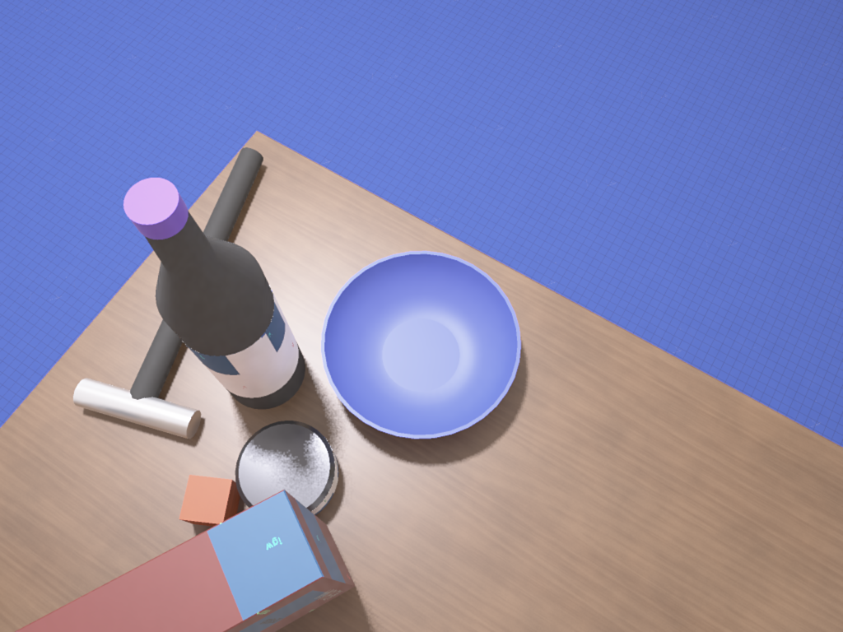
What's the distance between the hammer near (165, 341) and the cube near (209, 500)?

15.8 cm

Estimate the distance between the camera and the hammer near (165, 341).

64.9 cm

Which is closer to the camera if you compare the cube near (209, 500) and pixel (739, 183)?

the cube near (209, 500)

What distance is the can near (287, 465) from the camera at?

59.5 cm

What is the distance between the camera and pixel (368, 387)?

64.7 cm

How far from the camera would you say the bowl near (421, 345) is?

66.9 cm

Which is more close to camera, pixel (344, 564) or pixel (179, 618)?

pixel (179, 618)

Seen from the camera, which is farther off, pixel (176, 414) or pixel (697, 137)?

pixel (697, 137)

